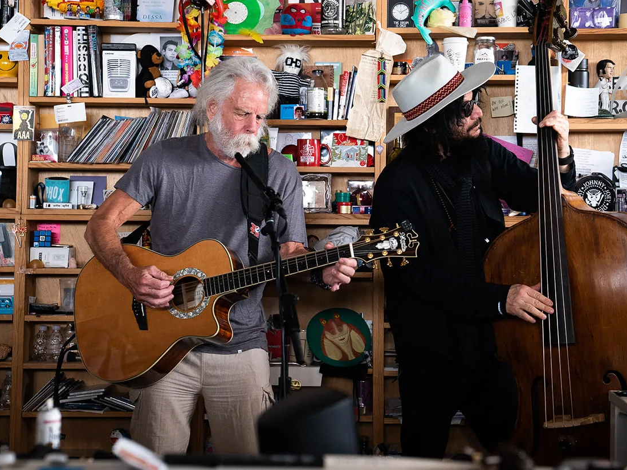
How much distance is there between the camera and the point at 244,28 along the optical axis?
337cm

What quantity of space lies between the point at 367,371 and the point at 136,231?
4.27 feet

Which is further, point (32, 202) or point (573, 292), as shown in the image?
point (32, 202)

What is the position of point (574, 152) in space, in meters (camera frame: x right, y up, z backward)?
(1.32, 0.42, -3.30)

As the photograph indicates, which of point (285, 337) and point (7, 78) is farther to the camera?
point (7, 78)

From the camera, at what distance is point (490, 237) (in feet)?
7.56

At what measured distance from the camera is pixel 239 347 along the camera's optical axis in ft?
7.61

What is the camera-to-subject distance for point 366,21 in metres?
3.32

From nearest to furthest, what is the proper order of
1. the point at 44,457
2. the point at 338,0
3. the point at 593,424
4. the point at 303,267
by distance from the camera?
the point at 44,457
the point at 593,424
the point at 303,267
the point at 338,0

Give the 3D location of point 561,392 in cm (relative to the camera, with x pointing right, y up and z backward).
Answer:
(70, -44, -184)

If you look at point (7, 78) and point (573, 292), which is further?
point (7, 78)

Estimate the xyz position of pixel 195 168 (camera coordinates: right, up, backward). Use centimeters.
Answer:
(-43, 24, -243)

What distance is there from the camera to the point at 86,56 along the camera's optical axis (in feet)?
11.2

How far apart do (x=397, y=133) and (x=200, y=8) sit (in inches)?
59.4

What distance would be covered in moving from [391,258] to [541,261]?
0.45 m

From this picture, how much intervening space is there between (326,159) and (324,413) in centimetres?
244

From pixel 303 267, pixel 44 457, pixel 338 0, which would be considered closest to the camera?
pixel 44 457

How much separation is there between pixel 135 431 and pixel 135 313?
1.34 ft

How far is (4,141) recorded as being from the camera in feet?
11.9

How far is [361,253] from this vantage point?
6.77ft

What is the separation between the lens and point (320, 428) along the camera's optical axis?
101 cm

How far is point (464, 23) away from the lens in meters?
3.30

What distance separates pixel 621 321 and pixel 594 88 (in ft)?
6.21
